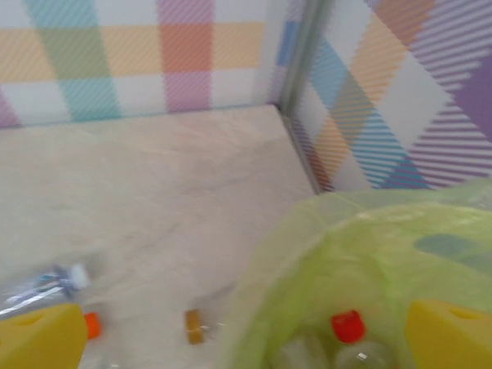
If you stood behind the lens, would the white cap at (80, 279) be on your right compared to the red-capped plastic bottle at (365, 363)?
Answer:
no
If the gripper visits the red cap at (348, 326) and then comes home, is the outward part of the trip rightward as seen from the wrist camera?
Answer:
yes
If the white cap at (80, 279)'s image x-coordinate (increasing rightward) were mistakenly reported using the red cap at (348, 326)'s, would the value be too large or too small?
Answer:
too large
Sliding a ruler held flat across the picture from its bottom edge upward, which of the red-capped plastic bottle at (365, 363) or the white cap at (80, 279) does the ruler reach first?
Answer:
the red-capped plastic bottle
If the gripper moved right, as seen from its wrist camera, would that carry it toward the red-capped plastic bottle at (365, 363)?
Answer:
yes
